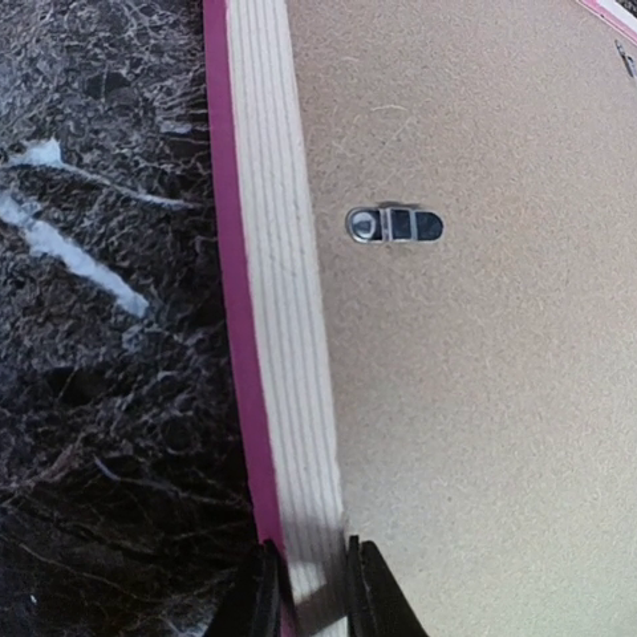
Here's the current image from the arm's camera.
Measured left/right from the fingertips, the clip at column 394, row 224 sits 20 mm to the right.
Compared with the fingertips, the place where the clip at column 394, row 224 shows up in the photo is higher.
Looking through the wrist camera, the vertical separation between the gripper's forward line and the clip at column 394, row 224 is 64 mm up.
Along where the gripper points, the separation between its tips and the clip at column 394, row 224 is 47 mm.
